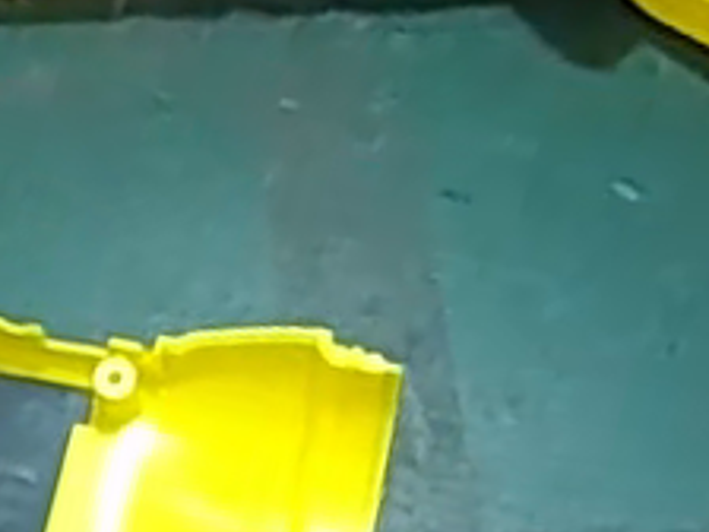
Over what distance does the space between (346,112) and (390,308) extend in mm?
36

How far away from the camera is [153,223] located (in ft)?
1.045

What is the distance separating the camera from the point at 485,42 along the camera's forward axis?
13.43 inches

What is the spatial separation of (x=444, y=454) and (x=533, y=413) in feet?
0.052

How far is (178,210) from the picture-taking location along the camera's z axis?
12.61 inches

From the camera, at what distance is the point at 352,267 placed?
32.0cm

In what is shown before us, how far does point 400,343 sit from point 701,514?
0.054m

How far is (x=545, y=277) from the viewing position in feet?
1.061

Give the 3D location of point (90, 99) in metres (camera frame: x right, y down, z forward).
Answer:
(-0.045, -0.028, 0.328)

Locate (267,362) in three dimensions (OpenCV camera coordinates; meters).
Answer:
(-0.013, 0.014, 0.289)

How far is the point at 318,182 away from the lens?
1.066 ft

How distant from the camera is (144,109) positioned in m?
0.327

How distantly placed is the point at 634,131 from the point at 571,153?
1.2 cm

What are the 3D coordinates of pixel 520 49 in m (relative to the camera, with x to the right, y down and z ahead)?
(0.028, -0.037, 0.341)

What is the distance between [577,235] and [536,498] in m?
0.047

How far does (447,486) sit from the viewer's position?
1.008ft

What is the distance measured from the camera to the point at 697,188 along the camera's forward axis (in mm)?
334
